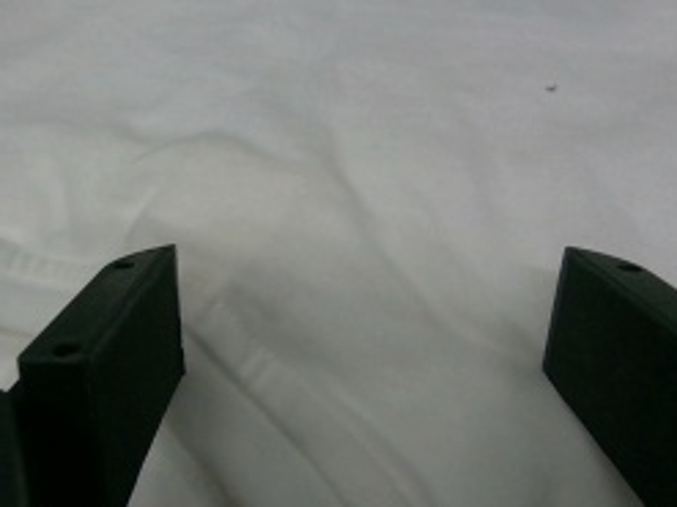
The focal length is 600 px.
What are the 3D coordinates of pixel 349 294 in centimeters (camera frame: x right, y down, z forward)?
(0.2, 0.9, 13.3)

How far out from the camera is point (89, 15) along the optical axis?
0.656ft

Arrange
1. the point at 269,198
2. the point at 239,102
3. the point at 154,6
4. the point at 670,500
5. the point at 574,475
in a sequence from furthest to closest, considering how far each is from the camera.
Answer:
the point at 154,6 > the point at 239,102 > the point at 269,198 > the point at 574,475 > the point at 670,500

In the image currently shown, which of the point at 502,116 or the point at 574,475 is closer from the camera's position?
the point at 574,475

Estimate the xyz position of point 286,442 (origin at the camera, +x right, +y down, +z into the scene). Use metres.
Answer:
(-0.010, 0.034, 0.107)

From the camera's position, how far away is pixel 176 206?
156 mm

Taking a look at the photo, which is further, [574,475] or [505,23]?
[505,23]

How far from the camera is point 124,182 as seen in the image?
16.2cm

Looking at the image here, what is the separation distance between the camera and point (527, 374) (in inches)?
4.51

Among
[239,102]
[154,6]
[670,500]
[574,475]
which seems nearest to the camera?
[670,500]

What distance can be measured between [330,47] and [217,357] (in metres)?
0.11

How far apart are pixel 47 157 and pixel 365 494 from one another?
13.1 cm

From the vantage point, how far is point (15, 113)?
0.586ft

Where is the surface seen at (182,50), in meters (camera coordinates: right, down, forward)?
(-0.051, -0.066, 0.193)

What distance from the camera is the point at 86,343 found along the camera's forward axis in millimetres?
69

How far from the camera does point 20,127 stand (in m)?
0.17

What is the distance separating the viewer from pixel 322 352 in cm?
12.3

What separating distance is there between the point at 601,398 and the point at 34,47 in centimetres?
19.6

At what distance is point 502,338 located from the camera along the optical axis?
0.12 m

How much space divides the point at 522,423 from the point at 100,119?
144 millimetres

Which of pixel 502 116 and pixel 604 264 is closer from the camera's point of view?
pixel 604 264

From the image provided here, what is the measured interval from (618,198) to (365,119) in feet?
0.23

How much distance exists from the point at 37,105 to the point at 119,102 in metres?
0.03
